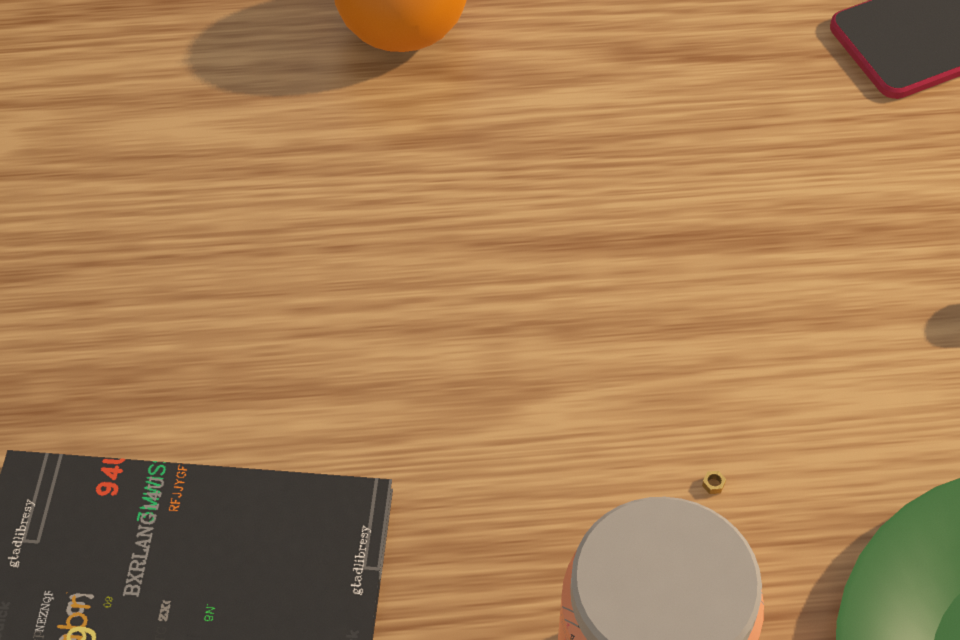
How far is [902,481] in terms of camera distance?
804mm

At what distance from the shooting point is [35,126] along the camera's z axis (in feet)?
3.062

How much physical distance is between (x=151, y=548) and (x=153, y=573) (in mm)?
13

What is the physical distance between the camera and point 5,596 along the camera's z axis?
0.760 m

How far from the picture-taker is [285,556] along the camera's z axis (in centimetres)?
77.1

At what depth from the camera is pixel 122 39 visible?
0.971 m

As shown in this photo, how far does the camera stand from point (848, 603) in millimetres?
751

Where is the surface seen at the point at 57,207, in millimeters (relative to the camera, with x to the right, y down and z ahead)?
(-227, -60, 901)

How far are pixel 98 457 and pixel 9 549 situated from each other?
0.060 metres

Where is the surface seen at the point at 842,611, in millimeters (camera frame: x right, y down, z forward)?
(162, 130, 749)

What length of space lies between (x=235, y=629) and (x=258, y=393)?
13.1 cm

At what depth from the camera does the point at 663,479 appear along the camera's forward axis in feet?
2.640

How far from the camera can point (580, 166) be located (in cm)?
91.5

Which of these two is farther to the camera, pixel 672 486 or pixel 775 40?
pixel 775 40

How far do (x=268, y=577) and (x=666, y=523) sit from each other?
0.662 feet

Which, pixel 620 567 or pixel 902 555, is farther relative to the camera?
pixel 902 555
